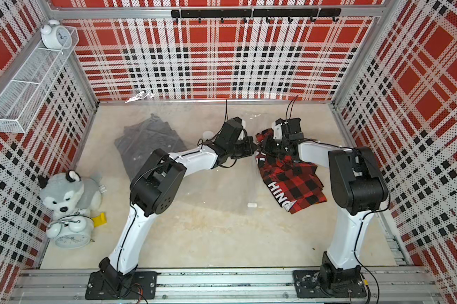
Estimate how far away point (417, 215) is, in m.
0.814
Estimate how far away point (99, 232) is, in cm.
85.8
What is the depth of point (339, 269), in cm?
63.7
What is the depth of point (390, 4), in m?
0.883
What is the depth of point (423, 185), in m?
0.788
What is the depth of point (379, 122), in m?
0.978
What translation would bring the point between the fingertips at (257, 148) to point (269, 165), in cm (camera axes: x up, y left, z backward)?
-6.7, -4.7, -0.2
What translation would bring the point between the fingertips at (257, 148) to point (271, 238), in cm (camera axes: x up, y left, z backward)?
-28.5, -2.0, 13.7
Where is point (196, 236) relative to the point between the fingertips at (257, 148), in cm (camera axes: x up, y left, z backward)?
-28.2, 22.8, 13.5
